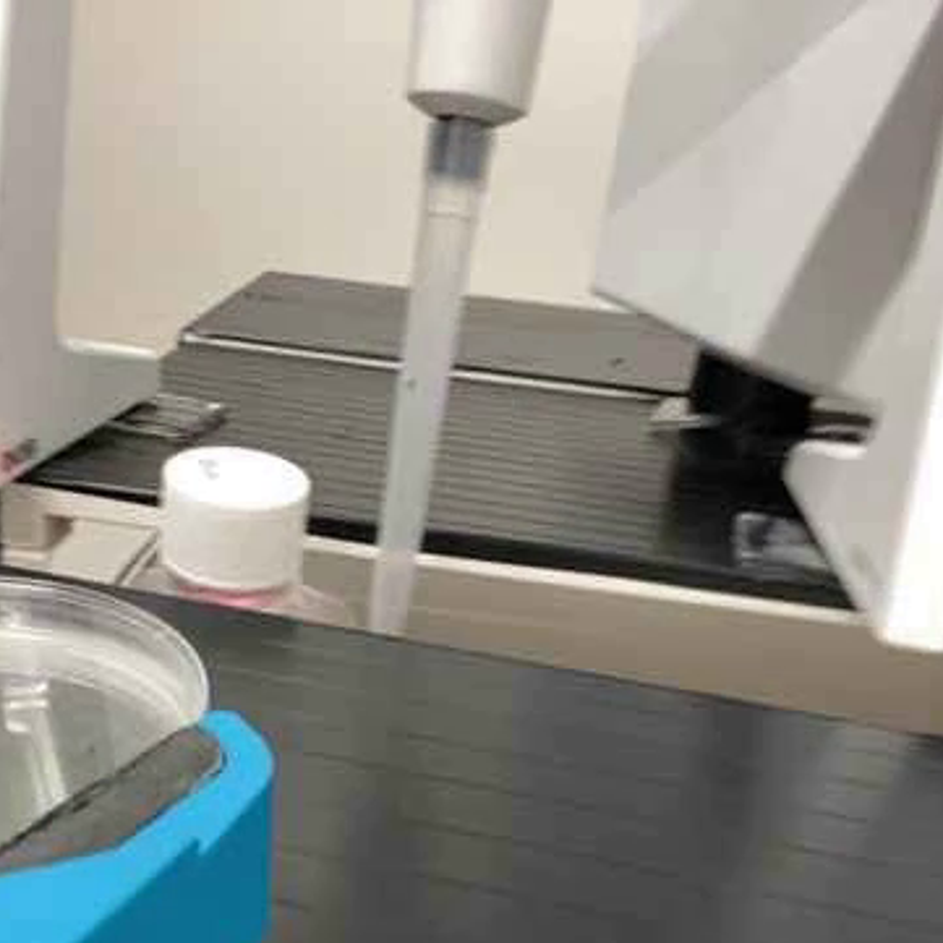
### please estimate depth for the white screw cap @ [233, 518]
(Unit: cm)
About 30.3 cm from the camera.

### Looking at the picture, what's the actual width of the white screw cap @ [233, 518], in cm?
My estimate is 3.8 cm.

